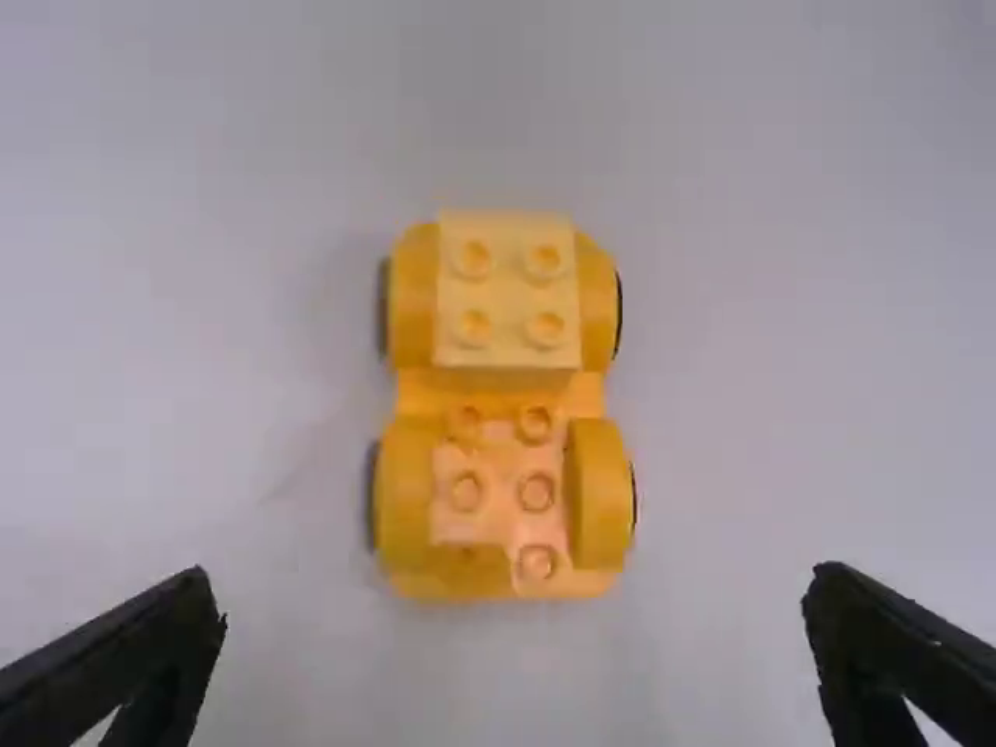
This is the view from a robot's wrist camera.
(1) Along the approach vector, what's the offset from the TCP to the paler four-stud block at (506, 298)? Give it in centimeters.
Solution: 6.9
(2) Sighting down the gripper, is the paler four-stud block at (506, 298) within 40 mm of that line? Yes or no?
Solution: yes
